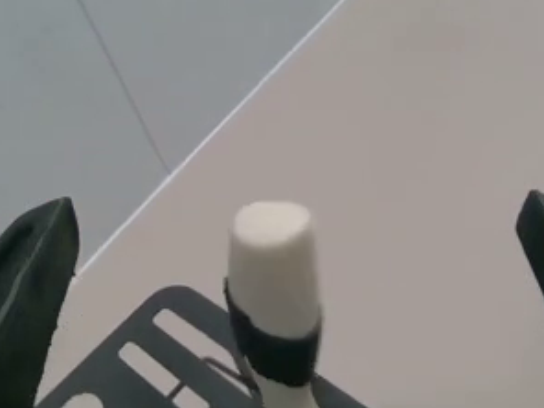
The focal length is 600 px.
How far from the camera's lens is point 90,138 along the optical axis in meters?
0.593

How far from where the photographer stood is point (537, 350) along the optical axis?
1.373ft

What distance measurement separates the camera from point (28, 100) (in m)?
0.529

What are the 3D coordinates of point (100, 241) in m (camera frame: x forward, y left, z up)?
(0.622, 0.179, -0.040)

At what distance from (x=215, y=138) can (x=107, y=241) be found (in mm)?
183

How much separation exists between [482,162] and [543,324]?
176mm

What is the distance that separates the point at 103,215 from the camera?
2.033 ft

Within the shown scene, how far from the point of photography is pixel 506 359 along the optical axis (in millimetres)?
418

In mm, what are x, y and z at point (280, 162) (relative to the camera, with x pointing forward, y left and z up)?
(632, -9, 42)

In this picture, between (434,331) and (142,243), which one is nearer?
(434,331)

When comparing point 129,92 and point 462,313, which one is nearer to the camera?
point 462,313

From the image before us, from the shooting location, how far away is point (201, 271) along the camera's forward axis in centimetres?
57.2

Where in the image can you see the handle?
[274, 280]

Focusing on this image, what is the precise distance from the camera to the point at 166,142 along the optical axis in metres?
0.678

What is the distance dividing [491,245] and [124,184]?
1.209ft

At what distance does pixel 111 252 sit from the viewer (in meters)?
0.626

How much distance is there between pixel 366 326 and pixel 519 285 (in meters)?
0.122
